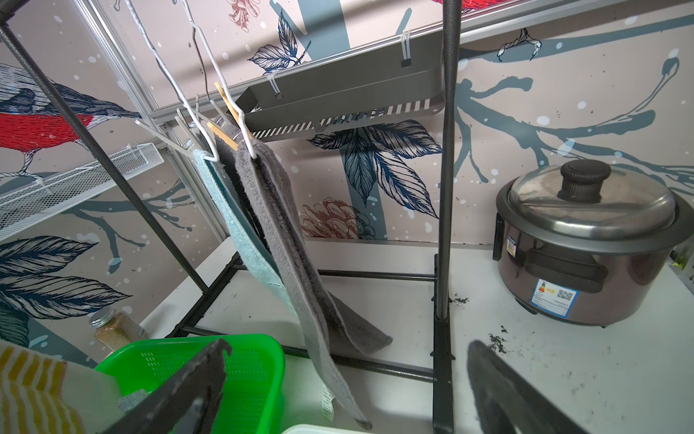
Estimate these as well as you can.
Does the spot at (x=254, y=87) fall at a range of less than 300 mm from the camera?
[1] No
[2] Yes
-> [1] No
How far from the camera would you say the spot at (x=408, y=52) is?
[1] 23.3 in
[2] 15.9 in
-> [2] 15.9 in
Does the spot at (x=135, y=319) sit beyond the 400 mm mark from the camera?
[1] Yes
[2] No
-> [1] Yes
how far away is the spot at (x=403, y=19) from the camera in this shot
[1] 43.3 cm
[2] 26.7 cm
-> [1] 43.3 cm
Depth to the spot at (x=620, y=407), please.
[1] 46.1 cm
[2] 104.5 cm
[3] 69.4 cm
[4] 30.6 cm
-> [4] 30.6 cm
